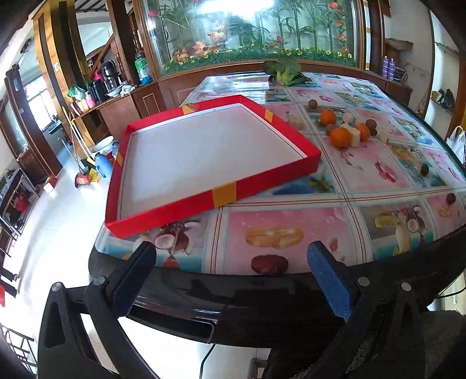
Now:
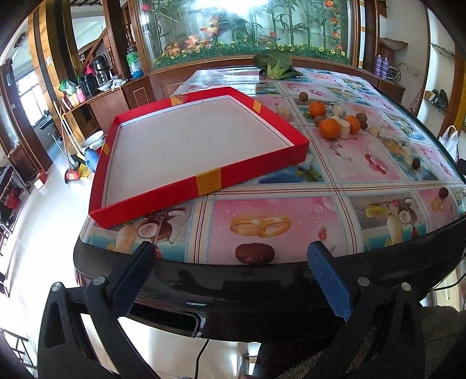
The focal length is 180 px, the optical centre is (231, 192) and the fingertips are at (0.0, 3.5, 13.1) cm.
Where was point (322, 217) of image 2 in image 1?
[333, 228]
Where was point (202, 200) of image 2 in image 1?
[218, 212]
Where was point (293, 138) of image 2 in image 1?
[306, 149]
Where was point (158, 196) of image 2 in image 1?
[174, 209]
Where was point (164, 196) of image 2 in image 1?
[180, 209]
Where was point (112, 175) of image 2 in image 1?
[126, 185]
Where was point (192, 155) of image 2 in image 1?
[206, 166]
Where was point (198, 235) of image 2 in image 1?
[215, 247]
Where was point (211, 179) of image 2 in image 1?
[226, 192]
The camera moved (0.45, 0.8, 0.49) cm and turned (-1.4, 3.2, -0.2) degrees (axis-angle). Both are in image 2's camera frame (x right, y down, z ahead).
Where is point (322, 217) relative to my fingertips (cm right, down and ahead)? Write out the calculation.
Match in image 1: (333, 228)
Lens distortion: too large to triangulate
Estimated depth ~ 15.3 cm
Right of the camera ~ 8.6 cm
Down from the camera ~ 2.4 cm
From the fingertips = (right, down, depth) - fingertips = (8.6, 2.4, 15.3) - (0.0, 3.5, 13.1) = (8.6, -1.1, 2.2) cm
Between the fingers? no
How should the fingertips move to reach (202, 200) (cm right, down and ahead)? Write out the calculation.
Match in image 1: (218, 212)
Lens distortion: small
Corrected for the turn = (218, 212) rotated by (1.4, -3.2, 0.2) degrees = (208, 208)
Shift in y = 208 - 200 = 8 px, too small to triangulate
Estimated depth ~ 17.9 cm
Right of the camera = (x - centre x) * depth / focal length = (202 - 231) * 17.9 / 180 = -2.9 cm
Down from the camera = (y - centre y) * depth / focal length = (200 - 192) * 17.9 / 180 = 0.8 cm
From the fingertips = (right, down, depth) - fingertips = (-2.9, 0.8, 17.9) - (0.0, 3.5, 13.1) = (-2.9, -2.7, 4.8) cm
Between the fingers? no
